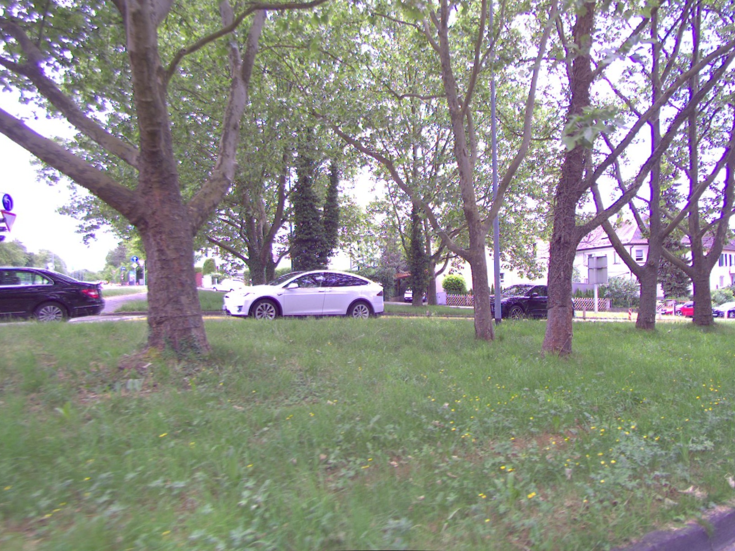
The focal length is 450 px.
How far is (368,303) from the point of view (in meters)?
14.5

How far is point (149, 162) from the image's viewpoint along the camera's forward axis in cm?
604

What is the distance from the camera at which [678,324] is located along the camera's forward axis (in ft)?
46.3

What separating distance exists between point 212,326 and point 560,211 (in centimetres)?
721

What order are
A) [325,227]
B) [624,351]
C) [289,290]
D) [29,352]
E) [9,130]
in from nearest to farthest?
[9,130]
[29,352]
[624,351]
[289,290]
[325,227]

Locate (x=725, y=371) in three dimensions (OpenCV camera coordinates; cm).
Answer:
(515, 133, 628)

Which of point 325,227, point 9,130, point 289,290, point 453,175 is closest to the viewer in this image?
point 9,130

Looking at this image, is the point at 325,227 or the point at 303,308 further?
the point at 325,227

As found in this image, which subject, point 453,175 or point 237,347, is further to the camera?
point 453,175

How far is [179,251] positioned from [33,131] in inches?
80.0

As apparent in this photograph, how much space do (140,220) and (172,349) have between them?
1.68 m

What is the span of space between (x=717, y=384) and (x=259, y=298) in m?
10.5

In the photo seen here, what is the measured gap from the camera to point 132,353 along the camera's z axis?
6.15 m

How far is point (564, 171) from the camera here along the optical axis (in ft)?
26.4

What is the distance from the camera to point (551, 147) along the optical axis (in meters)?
3.00

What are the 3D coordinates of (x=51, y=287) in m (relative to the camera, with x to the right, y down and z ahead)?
(-7.43, 0.26, 11.01)

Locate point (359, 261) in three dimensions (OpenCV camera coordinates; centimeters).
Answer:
(-84, -148, 4898)

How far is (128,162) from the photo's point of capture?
661 centimetres

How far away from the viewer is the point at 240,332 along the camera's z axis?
29.0ft

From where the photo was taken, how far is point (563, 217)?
807cm

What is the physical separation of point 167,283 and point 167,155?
5.51 ft

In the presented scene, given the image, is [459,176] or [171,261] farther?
[459,176]

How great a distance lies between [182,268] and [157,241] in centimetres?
46
